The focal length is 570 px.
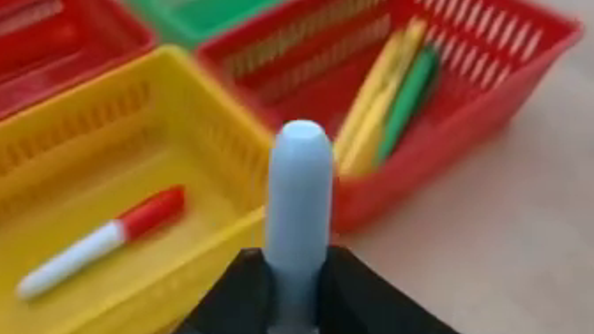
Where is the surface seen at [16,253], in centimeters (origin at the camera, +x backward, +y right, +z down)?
(-25.8, -13.2, 4.1)

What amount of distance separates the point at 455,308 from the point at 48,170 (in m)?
0.193

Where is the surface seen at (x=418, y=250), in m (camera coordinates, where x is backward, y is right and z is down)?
(-0.268, 0.053, 0.037)

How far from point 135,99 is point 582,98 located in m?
0.240

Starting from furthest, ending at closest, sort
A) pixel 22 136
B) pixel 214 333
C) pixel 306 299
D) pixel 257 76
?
1. pixel 257 76
2. pixel 22 136
3. pixel 306 299
4. pixel 214 333

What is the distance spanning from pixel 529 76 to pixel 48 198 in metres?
0.231

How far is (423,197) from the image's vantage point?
0.943 feet

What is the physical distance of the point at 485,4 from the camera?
0.308 meters

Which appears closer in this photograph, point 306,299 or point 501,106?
point 306,299

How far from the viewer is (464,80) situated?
1.095ft

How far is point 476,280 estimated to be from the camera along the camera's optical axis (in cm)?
25.8

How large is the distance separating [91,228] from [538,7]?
238mm

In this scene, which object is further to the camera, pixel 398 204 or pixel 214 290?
pixel 398 204

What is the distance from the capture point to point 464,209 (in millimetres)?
283

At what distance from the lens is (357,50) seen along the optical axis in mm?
347

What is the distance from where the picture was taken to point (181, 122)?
11.30 inches

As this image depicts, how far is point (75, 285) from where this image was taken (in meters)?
0.249

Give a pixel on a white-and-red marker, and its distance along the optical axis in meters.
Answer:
(105, 244), 0.254 meters
